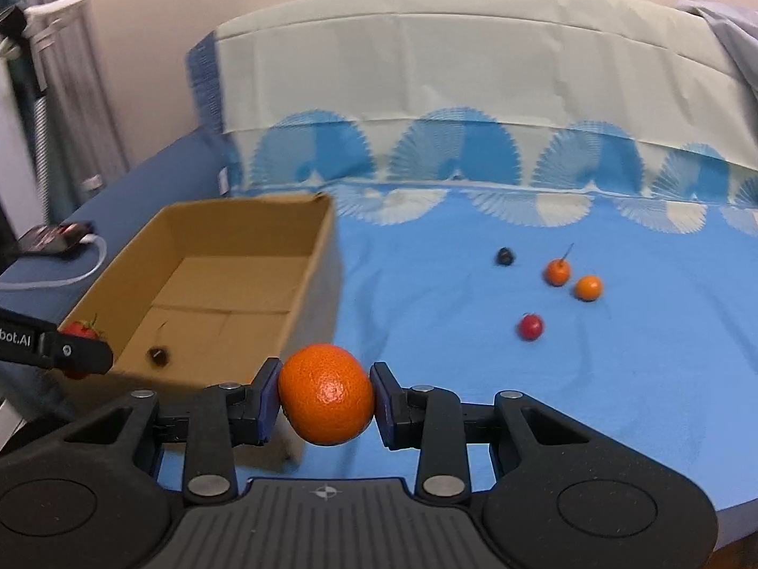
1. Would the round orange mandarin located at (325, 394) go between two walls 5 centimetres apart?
Yes
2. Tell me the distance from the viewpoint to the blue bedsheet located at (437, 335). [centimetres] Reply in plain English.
Relative to the camera, the blue bedsheet located at (437, 335) sits at a depth of 47.4 centimetres.
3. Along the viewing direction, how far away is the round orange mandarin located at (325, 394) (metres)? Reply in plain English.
In this image, the depth of the round orange mandarin located at (325, 394) is roughly 0.114 metres.
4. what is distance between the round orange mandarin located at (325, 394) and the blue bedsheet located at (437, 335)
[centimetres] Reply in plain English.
The distance from the round orange mandarin located at (325, 394) to the blue bedsheet located at (437, 335) is 38.7 centimetres.
